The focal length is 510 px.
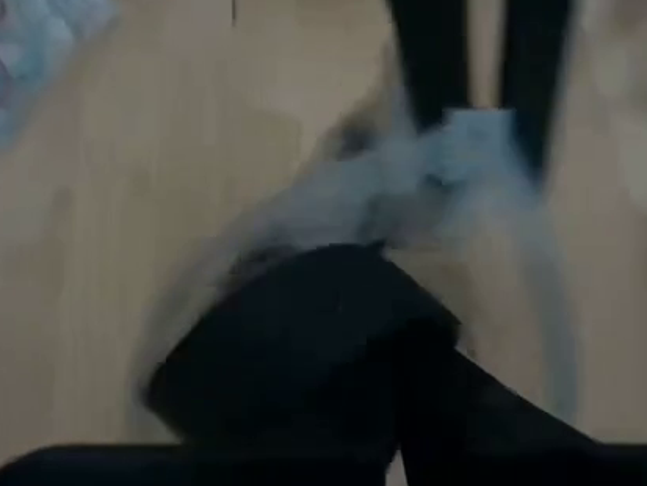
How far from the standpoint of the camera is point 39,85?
0.945 feet

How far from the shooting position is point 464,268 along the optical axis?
0.321 m

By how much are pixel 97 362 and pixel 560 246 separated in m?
0.296

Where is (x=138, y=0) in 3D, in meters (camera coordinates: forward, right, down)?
(0.326, -0.117, -0.154)

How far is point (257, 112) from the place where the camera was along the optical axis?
321 millimetres

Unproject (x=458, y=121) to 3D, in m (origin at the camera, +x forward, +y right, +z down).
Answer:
(0.076, 0.020, -0.018)

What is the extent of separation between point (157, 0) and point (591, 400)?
0.377 m

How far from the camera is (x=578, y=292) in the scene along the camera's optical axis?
1.107 ft

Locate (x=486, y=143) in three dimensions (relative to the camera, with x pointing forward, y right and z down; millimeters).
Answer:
(76, 25, -15)

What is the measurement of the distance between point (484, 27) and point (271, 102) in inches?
7.77

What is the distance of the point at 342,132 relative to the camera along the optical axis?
0.332 meters

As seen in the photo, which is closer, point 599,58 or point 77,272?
point 77,272

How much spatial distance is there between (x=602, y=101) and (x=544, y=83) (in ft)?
1.303

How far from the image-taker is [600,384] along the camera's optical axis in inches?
12.51

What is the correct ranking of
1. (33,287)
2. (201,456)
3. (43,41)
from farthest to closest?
(43,41)
(33,287)
(201,456)

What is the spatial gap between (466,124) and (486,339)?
25.7 cm

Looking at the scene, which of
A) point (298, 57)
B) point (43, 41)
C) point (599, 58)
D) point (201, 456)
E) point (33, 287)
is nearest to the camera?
point (201, 456)

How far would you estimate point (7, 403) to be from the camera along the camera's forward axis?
9.30 inches

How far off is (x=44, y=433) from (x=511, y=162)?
0.245 m

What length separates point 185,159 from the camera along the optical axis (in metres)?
0.298

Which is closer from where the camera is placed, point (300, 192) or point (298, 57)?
point (300, 192)

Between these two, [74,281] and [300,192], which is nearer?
[74,281]

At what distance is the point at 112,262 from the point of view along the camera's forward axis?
269 millimetres
